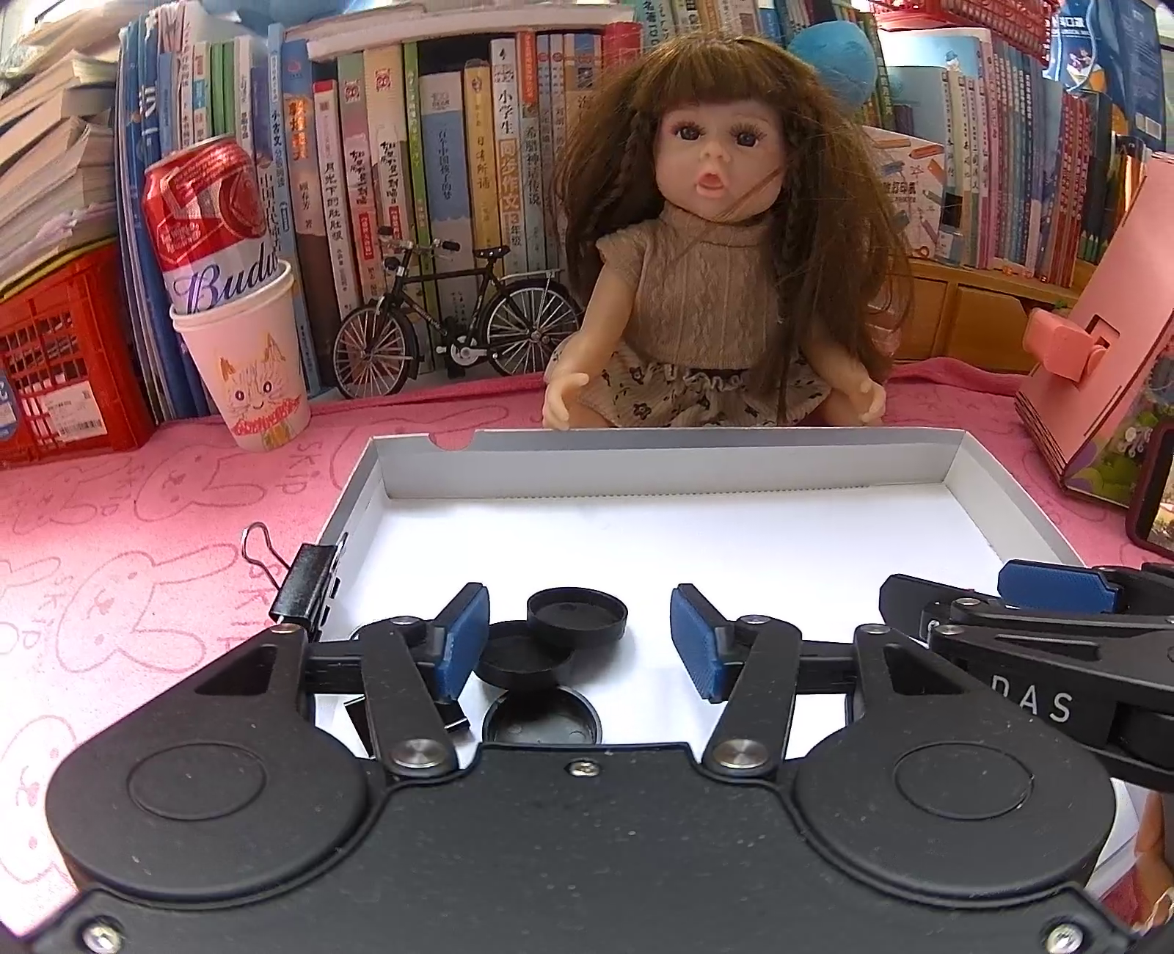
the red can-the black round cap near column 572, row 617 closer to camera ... The black round cap.
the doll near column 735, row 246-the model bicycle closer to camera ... The doll.
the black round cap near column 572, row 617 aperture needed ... 0.03 m.
